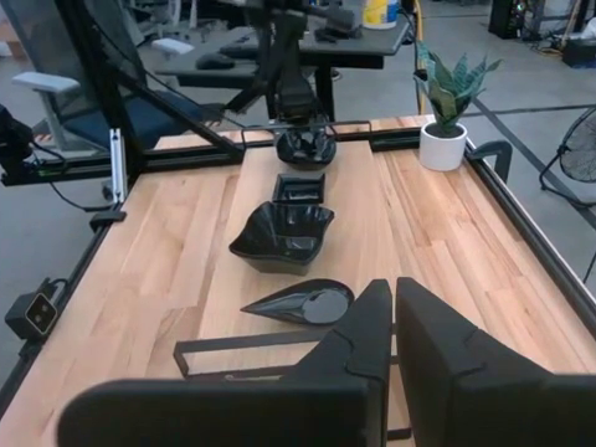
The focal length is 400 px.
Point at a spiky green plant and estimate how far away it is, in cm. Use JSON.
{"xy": [451, 88], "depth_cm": 74.6}
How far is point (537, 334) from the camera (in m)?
0.523
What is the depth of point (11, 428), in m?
0.445
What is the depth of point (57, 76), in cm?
175.2
